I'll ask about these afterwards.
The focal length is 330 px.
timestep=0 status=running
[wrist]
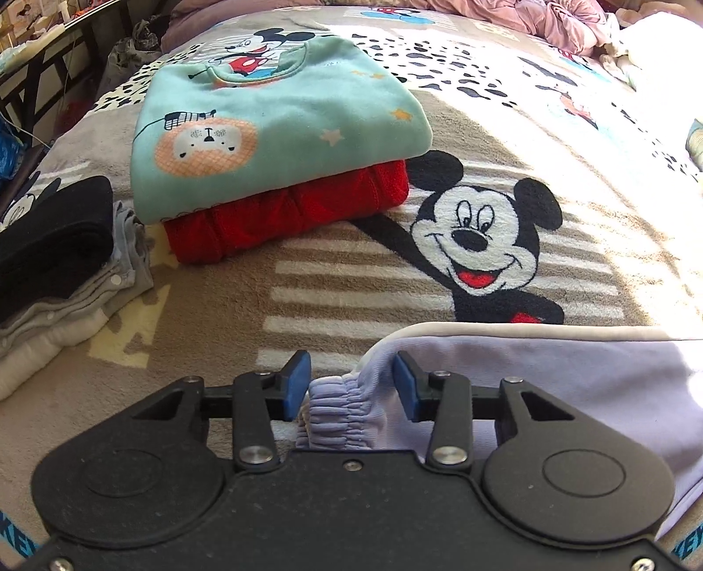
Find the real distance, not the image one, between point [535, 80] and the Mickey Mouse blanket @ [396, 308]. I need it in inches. Around 24.2 in.
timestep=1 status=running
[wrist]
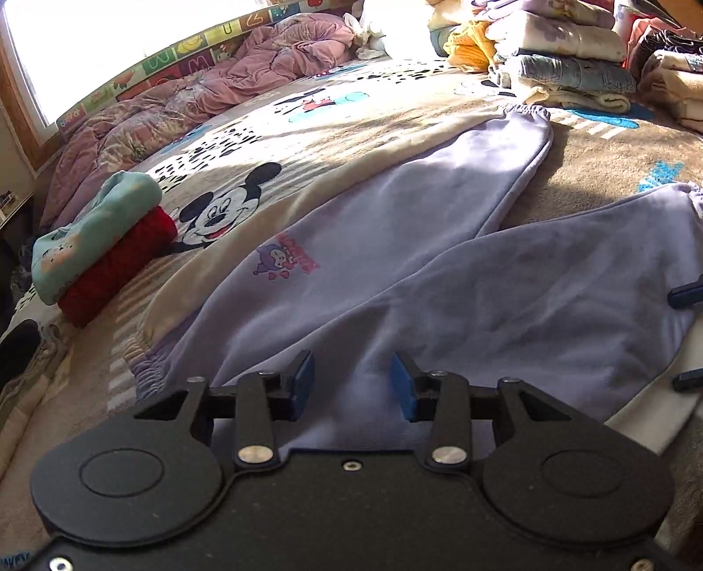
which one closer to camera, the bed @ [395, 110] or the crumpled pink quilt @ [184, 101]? The bed.
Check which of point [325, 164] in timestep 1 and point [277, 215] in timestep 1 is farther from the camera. Point [325, 164] in timestep 1.
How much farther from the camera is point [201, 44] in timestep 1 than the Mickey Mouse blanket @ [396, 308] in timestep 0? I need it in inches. 37.2 in.
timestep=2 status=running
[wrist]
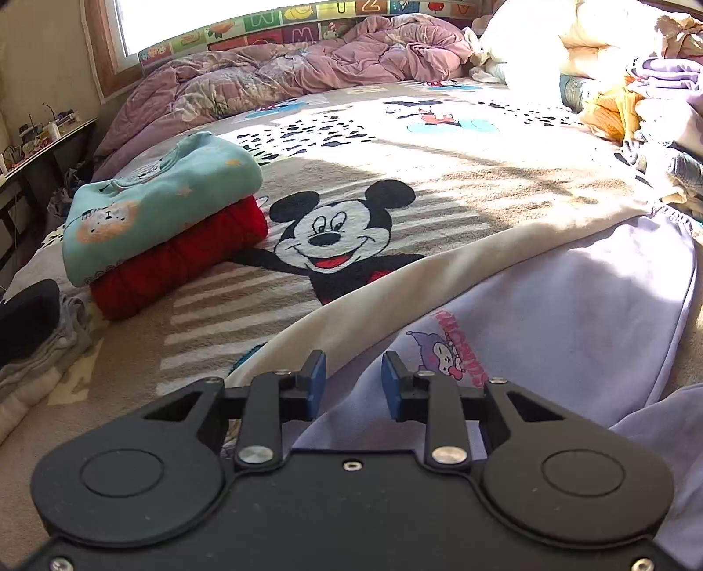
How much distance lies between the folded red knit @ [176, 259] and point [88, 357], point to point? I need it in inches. Around 5.2 in.
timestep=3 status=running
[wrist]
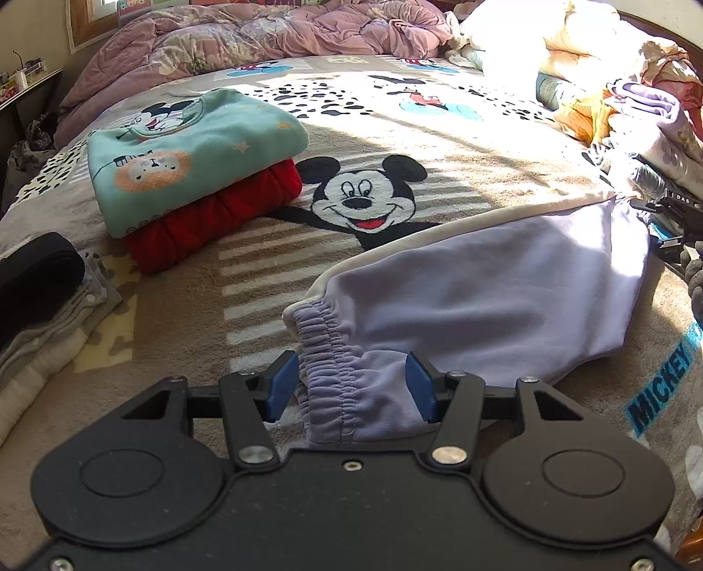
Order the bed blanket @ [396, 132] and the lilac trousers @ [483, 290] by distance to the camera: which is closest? The lilac trousers.
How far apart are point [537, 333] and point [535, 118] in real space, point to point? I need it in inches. Around 29.2 in.
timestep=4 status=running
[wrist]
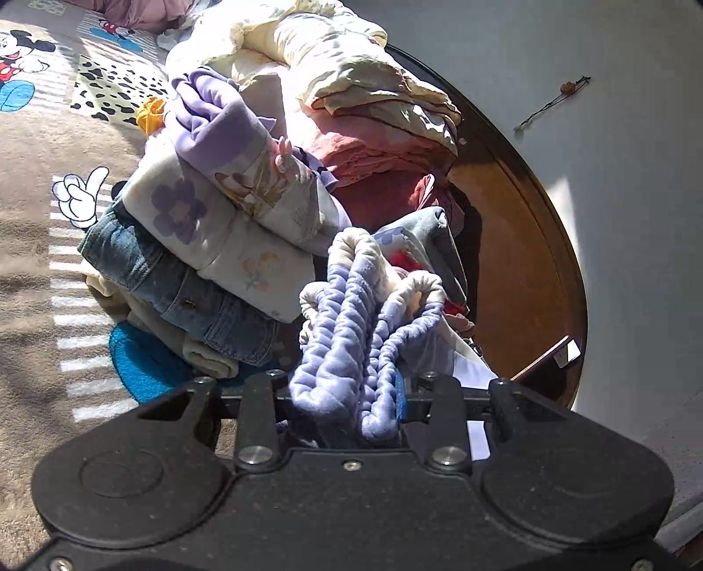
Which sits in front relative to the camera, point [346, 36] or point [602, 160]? Point [346, 36].
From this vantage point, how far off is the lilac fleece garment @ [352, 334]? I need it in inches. Around 5.1 in.
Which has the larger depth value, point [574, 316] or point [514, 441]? Point [574, 316].
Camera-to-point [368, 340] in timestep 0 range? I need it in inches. Around 8.3 in.
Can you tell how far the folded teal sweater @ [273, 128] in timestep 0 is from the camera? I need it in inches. Around 7.4 in.
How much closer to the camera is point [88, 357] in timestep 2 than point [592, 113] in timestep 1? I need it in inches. 5.5 in.
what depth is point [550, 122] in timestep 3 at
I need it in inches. Around 27.0 in.
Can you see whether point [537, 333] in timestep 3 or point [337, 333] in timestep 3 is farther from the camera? Point [537, 333] in timestep 3.
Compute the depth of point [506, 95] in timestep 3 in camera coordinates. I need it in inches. Around 32.1 in.
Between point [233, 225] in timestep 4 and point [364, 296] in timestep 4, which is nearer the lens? Point [364, 296] in timestep 4.
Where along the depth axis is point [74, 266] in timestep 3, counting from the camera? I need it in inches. Around 8.1 in.
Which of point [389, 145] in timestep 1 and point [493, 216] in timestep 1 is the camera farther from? Point [389, 145] in timestep 1.
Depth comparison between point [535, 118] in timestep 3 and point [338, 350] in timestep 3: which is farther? Point [535, 118] in timestep 3.
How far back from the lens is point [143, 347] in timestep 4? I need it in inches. Around 11.1 in.
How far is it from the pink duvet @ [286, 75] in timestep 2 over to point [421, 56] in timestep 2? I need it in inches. Around 21.2 in.
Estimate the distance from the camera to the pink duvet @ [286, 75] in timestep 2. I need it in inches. Around 41.2 in.
